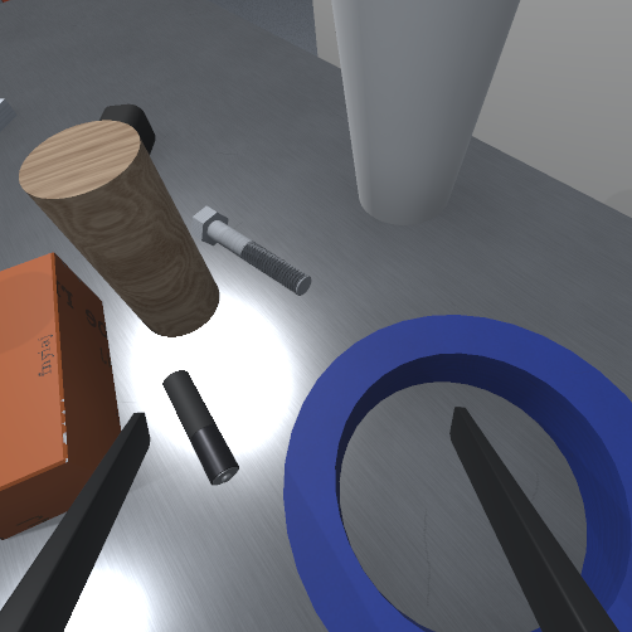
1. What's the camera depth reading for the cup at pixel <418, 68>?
12.7 cm
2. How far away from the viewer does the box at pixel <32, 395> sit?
12.5 cm
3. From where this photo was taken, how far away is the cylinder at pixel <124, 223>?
12.1 cm
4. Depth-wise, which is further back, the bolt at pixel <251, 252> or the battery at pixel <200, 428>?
the bolt
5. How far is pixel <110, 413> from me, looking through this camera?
15.0 cm
